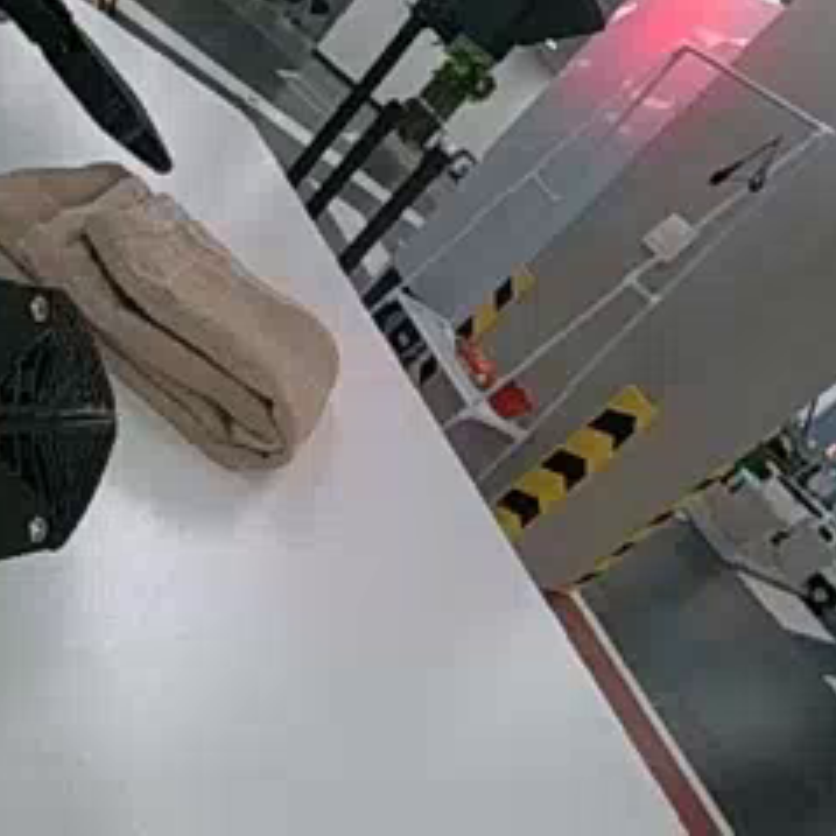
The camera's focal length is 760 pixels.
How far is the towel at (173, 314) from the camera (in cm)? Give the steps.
True size ~ 20.8 cm
Endpoints: (6, 175), (313, 430)
Apparent size = sqrt((313 - 6)**2 + (430 - 175)**2) = 399 px
Depth = focal length * true size / apparent size = 760 * 20.8 / 399 = 39.6 cm
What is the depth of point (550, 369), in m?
2.40
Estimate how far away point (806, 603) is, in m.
7.51
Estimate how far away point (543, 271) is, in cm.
252.7
